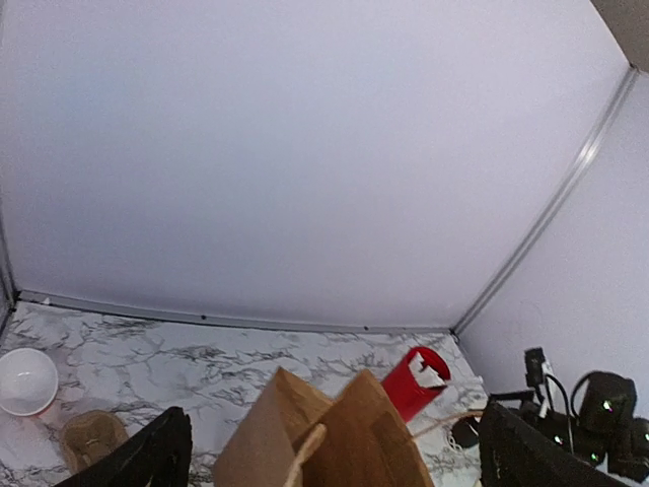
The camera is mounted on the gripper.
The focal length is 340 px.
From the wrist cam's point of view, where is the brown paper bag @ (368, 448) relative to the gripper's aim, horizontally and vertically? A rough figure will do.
1 inch right, 9 inches down
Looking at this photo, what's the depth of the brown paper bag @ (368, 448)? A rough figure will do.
About 12 inches
